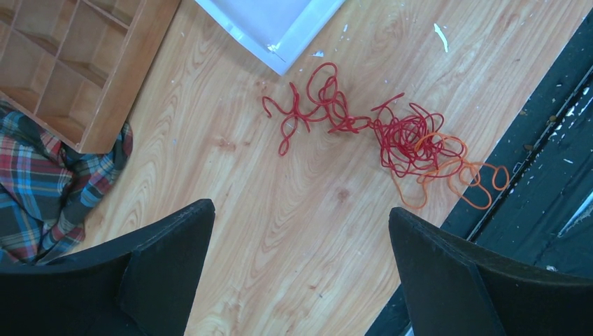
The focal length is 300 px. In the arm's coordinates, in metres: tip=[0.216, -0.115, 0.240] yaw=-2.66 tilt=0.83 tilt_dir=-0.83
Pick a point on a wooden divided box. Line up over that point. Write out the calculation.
Wooden divided box: pixel (79, 45)
Where the gripper would land: (353, 172)
Offset right in the picture ≈ -0.363 m
Offset up in the picture ≈ 0.162 m
Picture right, in the arm's axes = (cos(yaw), sin(yaw)) = (cos(-2.66), sin(-2.66)) = (-0.886, -0.463)
Picture up, in the arm's axes = (-sin(yaw), cos(yaw)) = (0.463, -0.886)
Move = offset right · picture right + offset up · picture up = -0.363 · (-0.886, -0.463) + 0.162 · (0.463, -0.886) = (0.397, 0.025) m
Goal = tip + move = (0.216, -0.115) + (0.397, 0.025) = (0.613, -0.090) m
Distance to move = √(0.397² + 0.025²) = 0.398 m
Lined up already (within 0.02 m)? 0.398 ≥ 0.02, so no
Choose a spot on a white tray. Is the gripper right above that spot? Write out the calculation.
White tray: pixel (275, 26)
Where the gripper would land: (353, 172)
Offset right in the picture ≈ -0.099 m
Offset up in the picture ≈ 0.177 m
Picture right, in the arm's axes = (cos(yaw), sin(yaw)) = (cos(-2.66), sin(-2.66)) = (-0.886, -0.463)
Picture up, in the arm's axes = (-sin(yaw), cos(yaw)) = (0.463, -0.886)
Move = offset right · picture right + offset up · picture up = -0.099 · (-0.886, -0.463) + 0.177 · (0.463, -0.886) = (0.170, -0.111) m
Goal = tip + move = (0.216, -0.115) + (0.170, -0.111) = (0.386, -0.226) m
Distance to move = √(0.170² + (-0.111)²) = 0.203 m
Lined up (within 0.02 m)? 0.203 ≥ 0.02, so no
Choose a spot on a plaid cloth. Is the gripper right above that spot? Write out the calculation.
Plaid cloth: pixel (56, 181)
Where the gripper would land: (353, 172)
Offset right in the picture ≈ -0.409 m
Offset up in the picture ≈ -0.024 m
Picture right, in the arm's axes = (cos(yaw), sin(yaw)) = (cos(-2.66), sin(-2.66)) = (-0.886, -0.463)
Picture up, in the arm's axes = (-sin(yaw), cos(yaw)) = (0.463, -0.886)
Move = offset right · picture right + offset up · picture up = -0.409 · (-0.886, -0.463) + (-0.024) · (0.463, -0.886) = (0.351, 0.211) m
Goal = tip + move = (0.216, -0.115) + (0.351, 0.211) = (0.567, 0.096) m
Distance to move = √(0.351² + 0.211²) = 0.410 m
Lined up (within 0.02 m)? 0.410 ≥ 0.02, so no
